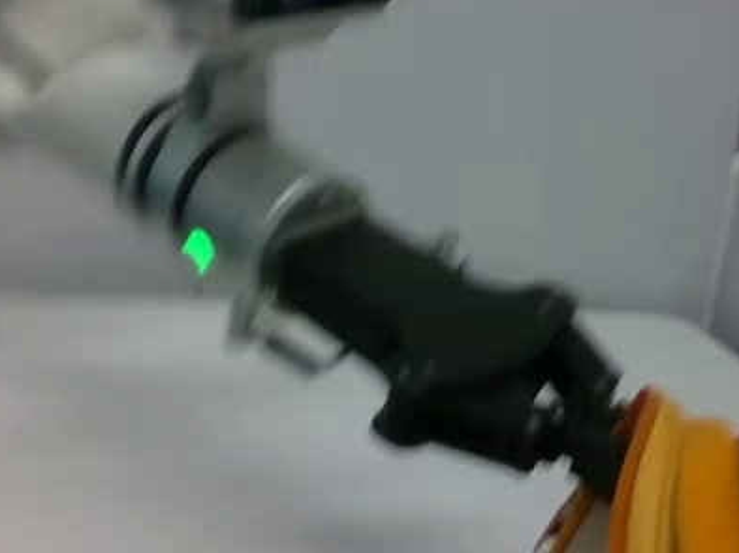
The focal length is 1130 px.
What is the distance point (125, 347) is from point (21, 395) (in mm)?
95

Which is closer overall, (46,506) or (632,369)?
(46,506)

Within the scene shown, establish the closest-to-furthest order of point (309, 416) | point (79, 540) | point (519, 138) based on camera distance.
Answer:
point (79, 540) < point (309, 416) < point (519, 138)

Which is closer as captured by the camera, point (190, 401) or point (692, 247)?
point (190, 401)

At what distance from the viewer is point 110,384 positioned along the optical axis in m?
0.721

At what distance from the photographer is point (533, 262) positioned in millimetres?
966

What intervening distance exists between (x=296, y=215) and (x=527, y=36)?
1.659 ft

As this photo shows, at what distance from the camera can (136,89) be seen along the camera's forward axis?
1.580 ft

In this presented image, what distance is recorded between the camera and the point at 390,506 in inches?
24.26

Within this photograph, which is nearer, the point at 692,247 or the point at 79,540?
the point at 79,540

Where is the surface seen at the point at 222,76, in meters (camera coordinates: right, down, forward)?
(-0.057, -0.078, 0.447)

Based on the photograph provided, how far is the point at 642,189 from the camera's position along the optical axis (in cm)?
96.5

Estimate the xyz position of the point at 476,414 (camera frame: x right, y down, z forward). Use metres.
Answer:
(0.038, 0.049, 0.400)

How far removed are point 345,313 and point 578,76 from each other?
1.790 ft

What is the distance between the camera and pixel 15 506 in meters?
0.582

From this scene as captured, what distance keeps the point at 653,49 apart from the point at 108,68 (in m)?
0.556

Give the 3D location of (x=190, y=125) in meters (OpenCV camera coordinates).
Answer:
(-0.070, -0.060, 0.457)

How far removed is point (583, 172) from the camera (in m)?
0.945

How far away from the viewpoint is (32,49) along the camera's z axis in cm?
50.3

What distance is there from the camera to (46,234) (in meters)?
0.864

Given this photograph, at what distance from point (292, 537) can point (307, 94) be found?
0.391 meters

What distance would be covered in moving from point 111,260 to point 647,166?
446 mm

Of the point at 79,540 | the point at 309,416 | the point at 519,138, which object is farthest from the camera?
the point at 519,138
